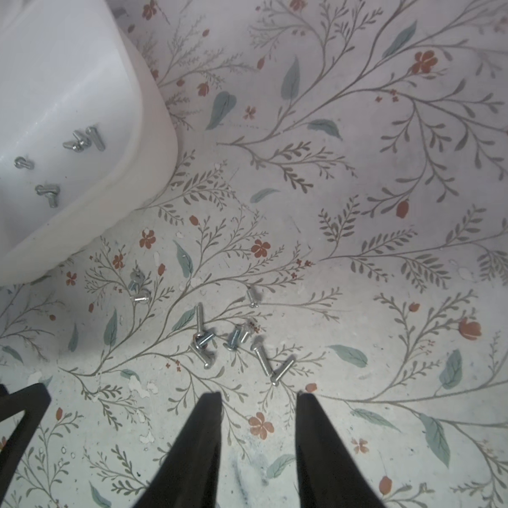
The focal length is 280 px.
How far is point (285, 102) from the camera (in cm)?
22.1
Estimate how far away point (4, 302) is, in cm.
30.5
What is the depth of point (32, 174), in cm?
30.0
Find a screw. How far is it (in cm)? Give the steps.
Position in the image: (290, 362)
Endpoints: (272, 384), (292, 356)
Size in the image = √((292 - 272)² + (384 - 356)²) = 34 px
Actual size ≈ 2.4 cm
Depth = focal length · actual size / size in the image = 280 · 2.4 / 34 = 19.8 cm
